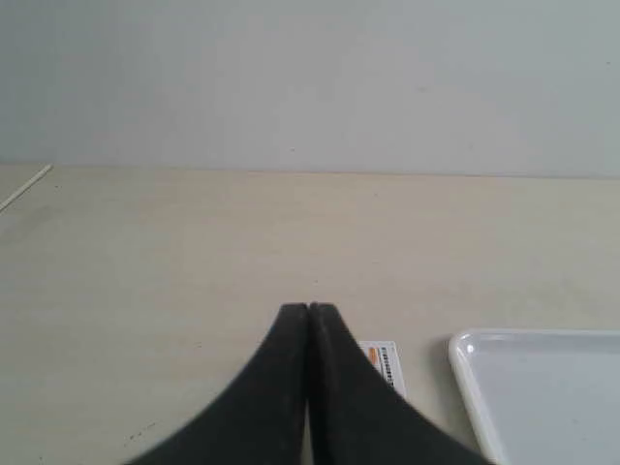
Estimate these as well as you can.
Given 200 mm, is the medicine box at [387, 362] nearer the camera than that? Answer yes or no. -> no
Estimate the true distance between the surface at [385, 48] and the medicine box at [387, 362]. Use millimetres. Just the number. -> 414
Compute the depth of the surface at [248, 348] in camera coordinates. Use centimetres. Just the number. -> 39.0
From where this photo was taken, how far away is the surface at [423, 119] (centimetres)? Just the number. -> 67.8
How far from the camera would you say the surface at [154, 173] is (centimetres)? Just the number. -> 68.9
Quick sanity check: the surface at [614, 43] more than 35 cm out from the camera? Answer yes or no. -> yes
